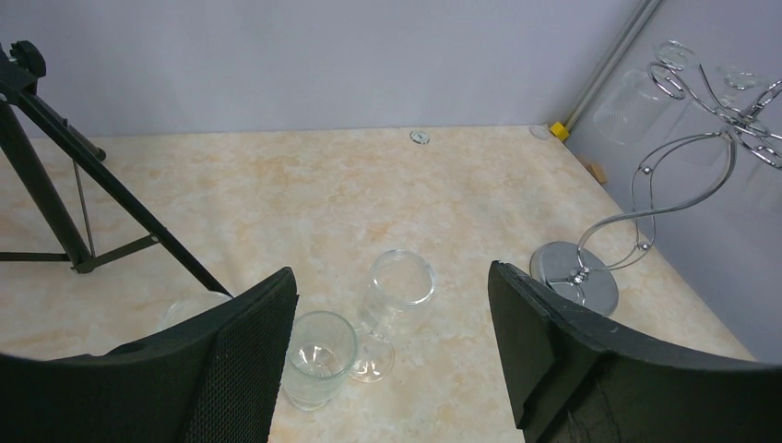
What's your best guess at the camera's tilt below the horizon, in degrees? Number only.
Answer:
47
